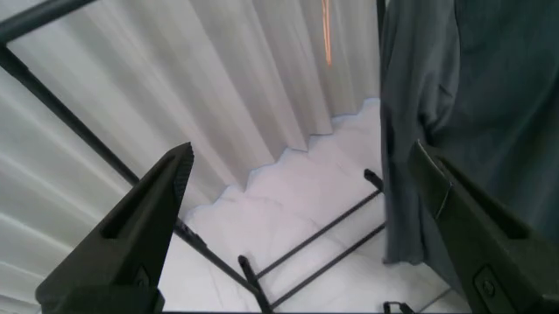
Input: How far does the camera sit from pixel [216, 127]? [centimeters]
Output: 135.9
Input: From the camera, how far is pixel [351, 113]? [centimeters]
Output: 168.7
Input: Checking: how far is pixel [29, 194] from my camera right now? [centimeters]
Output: 109.0
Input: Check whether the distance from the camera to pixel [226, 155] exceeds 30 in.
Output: yes
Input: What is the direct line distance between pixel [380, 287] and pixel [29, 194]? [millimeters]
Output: 1386
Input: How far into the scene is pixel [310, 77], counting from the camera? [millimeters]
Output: 1405
